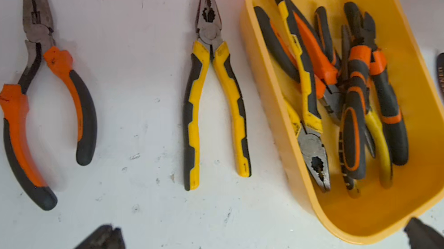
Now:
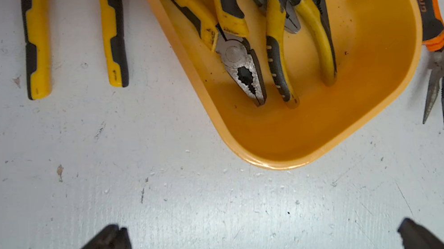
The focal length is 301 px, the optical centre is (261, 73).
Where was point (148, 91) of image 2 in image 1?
[261, 180]
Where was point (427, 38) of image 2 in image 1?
out of view
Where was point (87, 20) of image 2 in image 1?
[218, 127]
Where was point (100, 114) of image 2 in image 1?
[228, 201]
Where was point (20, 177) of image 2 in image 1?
out of view
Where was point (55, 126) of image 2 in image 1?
[197, 212]
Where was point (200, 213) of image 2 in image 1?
out of view
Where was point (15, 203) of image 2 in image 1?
out of view
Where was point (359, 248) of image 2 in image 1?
out of view
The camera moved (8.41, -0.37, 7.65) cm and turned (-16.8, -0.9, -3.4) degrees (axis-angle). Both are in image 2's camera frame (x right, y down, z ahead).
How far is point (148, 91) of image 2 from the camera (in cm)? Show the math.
Match in image 1: (261, 180)
Lens distortion: small, but non-square pixels can throw off triangulation
Depth by eye ≈ 22.1 cm
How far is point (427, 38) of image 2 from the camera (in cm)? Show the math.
Match in image 1: out of view, so can't triangulate
Depth by eye ≈ 28.6 cm
